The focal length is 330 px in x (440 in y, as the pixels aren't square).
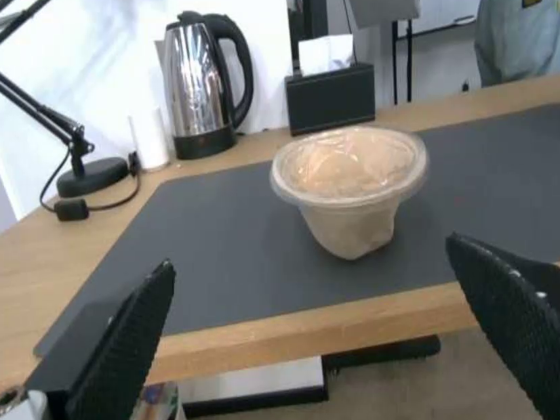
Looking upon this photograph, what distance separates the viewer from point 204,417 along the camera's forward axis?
45.52 inches

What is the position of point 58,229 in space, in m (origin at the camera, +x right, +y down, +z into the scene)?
(-0.346, 0.024, 0.509)

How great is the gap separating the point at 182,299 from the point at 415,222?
0.233 m

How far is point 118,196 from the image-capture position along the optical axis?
61.4cm

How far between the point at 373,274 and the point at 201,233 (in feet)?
0.712

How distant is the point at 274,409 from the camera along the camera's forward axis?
45.21 inches

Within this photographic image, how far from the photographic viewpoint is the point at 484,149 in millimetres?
477

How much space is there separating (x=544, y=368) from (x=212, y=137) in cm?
70.7

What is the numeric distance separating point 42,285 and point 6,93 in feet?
1.430

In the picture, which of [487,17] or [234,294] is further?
[487,17]

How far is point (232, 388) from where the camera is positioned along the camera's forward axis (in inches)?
44.99

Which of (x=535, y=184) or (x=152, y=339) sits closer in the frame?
(x=152, y=339)

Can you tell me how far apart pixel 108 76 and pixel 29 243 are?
18.38 inches

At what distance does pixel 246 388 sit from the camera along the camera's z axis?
1.143m

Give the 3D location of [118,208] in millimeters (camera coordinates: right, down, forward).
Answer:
(-270, -1, 547)

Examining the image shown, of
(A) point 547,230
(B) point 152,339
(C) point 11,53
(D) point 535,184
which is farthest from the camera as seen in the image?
(C) point 11,53

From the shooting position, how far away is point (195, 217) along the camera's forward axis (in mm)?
447

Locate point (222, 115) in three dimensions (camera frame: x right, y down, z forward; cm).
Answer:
(-12.9, -15.9, 74.9)

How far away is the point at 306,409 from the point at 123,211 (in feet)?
2.860

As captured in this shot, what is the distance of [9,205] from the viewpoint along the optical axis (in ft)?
3.041

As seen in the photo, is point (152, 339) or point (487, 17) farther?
point (487, 17)

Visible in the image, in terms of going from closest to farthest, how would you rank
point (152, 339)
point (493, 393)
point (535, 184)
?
point (152, 339)
point (535, 184)
point (493, 393)

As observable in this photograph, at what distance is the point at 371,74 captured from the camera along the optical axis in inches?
29.05
